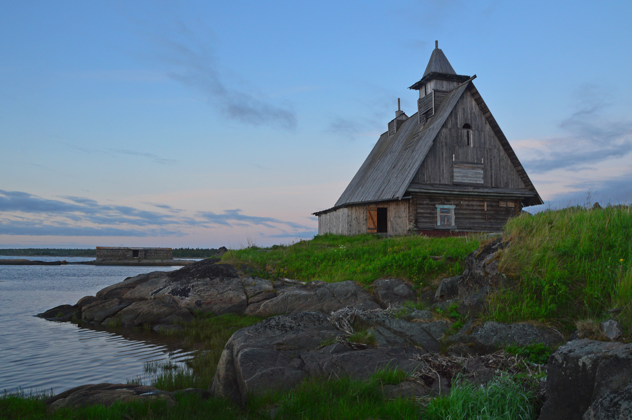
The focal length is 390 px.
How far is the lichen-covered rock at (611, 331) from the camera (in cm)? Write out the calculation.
Edge pixels: (609, 319), (616, 339)
Real size ≈ 27.1 cm
Size in the image = √((616 − 609)² + (339 − 319)²) = 21 px
Depth = focal length × real size / size in the image = 390 × 27.1 / 21 = 503.3 cm
